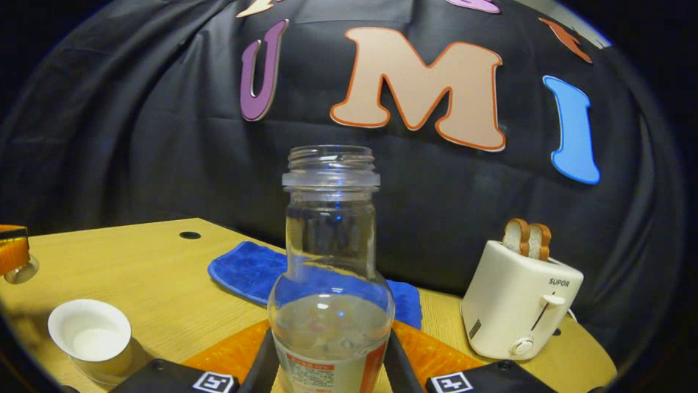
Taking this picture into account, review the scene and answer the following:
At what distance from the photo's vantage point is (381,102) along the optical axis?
0.43 metres

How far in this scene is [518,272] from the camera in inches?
7.91

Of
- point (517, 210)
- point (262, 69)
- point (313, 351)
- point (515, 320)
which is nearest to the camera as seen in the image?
point (313, 351)

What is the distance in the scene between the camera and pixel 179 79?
0.56m

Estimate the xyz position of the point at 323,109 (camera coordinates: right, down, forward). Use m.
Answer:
(-0.051, -0.215, 0.474)

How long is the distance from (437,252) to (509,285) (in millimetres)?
212

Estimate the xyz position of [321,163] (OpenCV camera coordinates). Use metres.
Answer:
(-0.010, -0.014, 0.084)

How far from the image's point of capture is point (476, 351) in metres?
0.20

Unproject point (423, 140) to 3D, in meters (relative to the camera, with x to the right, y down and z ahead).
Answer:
(0.138, -0.121, 0.412)

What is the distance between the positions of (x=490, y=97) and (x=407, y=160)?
0.767 feet

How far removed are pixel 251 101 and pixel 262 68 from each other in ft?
0.39

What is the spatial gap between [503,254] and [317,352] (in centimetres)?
28.9

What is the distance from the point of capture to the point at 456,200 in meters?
0.40

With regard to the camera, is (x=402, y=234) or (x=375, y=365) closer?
(x=375, y=365)

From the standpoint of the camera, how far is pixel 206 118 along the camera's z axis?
0.58 meters

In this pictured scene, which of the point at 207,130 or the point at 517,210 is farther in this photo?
the point at 207,130

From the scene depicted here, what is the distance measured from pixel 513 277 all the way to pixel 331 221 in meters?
0.25

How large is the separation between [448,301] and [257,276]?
351 millimetres

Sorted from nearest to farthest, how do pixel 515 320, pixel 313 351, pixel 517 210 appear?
1. pixel 313 351
2. pixel 515 320
3. pixel 517 210

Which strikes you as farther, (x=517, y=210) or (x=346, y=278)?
(x=517, y=210)

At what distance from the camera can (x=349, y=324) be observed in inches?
2.96

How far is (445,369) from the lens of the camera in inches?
2.66

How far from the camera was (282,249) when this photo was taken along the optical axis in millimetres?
544
